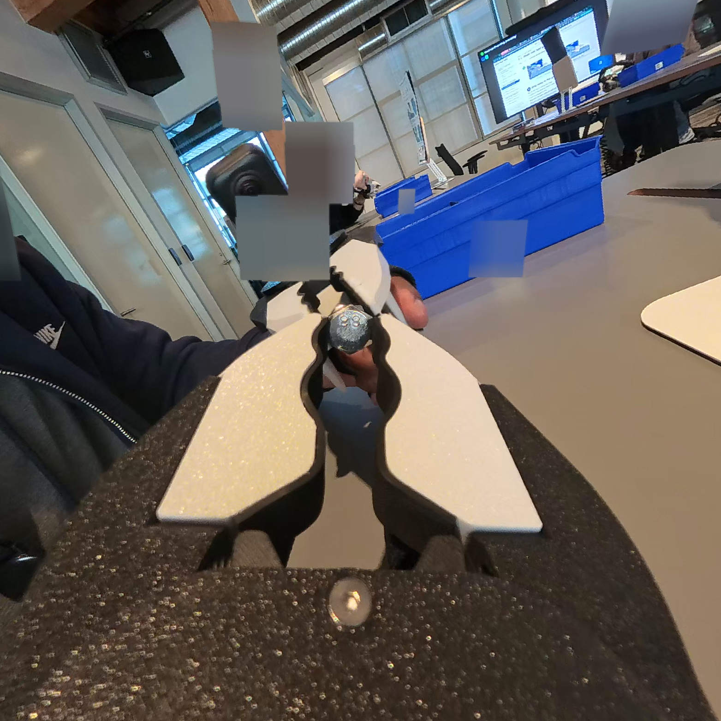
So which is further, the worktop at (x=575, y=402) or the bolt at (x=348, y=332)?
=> the worktop
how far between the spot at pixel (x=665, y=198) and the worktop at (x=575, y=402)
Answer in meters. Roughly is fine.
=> 0.40 meters
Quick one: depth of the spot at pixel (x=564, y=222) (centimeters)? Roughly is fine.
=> 47 centimeters
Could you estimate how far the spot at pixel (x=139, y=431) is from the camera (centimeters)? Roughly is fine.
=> 36 centimeters
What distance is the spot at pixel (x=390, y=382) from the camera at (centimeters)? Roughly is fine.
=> 10 centimeters
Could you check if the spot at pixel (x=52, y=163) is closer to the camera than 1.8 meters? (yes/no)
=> no
